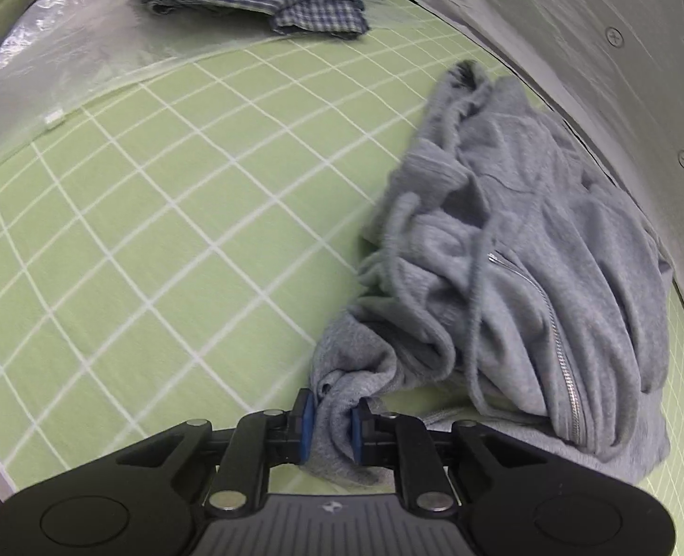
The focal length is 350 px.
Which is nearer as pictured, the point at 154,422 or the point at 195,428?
the point at 195,428

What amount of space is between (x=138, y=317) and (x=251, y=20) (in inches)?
11.84

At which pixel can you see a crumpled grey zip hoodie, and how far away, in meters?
[542,274], 0.174 meters

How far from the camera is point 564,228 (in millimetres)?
190

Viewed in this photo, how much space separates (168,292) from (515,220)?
195mm

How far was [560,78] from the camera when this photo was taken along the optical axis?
1.237ft

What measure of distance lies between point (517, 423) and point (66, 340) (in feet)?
0.782

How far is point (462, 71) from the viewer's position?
1.022 feet

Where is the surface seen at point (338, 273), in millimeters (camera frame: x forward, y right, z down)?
(197, -2, -2)

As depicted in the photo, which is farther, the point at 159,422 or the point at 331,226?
the point at 331,226

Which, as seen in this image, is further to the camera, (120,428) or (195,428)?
(120,428)

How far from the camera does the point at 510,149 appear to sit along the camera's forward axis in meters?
0.226

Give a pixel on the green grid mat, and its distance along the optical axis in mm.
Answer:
[143,236], 171 mm

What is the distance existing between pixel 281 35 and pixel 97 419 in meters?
0.333

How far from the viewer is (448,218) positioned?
17.7 cm

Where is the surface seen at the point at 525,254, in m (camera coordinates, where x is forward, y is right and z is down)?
(0.178, 0.102, -0.015)

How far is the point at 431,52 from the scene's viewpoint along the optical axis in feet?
1.111

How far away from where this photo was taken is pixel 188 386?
0.152 meters

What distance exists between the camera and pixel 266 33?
0.268 metres
